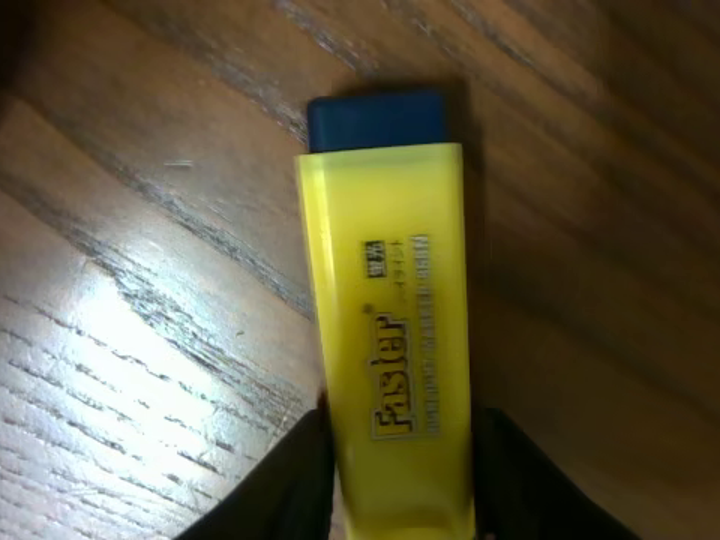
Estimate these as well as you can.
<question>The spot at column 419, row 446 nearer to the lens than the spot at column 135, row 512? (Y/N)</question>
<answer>Y</answer>
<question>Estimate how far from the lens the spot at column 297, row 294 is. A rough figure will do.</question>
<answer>around 9 cm</answer>
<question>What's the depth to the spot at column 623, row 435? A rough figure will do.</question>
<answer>around 10 cm</answer>
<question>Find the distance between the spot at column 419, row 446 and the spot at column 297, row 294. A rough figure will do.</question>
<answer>around 3 cm</answer>
